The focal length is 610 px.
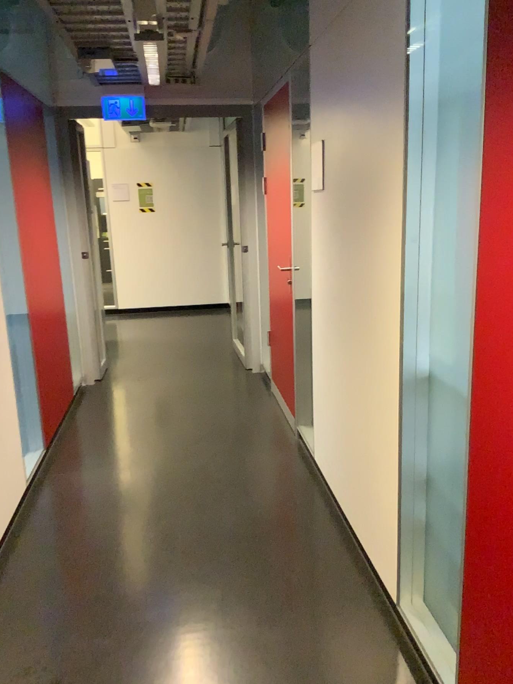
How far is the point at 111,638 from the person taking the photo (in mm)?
2112

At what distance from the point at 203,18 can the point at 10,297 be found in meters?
1.65

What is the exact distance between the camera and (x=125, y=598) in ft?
7.61

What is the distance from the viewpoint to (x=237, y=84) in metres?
4.70

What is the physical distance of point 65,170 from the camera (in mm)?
4347

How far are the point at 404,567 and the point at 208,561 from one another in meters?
0.84

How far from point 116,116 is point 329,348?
265cm

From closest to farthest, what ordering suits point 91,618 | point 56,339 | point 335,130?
point 91,618 → point 335,130 → point 56,339

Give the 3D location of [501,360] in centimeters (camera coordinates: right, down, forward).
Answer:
(54, 4, 134)

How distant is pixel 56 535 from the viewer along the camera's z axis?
277cm

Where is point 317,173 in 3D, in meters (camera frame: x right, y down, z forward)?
(0.31, -0.86, 3.10)

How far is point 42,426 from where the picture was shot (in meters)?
3.51

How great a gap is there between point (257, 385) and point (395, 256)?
3.08 meters

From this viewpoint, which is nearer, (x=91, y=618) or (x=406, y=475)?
(x=406, y=475)

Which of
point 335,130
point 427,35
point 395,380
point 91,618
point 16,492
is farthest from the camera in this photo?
point 16,492

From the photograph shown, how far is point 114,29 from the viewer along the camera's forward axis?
10.1 ft

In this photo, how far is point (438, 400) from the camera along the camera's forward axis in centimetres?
196

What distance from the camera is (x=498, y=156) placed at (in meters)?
1.26

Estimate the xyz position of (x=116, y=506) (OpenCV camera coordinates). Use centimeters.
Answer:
(-69, 81, 301)

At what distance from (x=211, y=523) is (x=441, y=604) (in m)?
1.12

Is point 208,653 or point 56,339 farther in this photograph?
point 56,339

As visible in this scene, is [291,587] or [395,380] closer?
[395,380]

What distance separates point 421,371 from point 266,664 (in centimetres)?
106
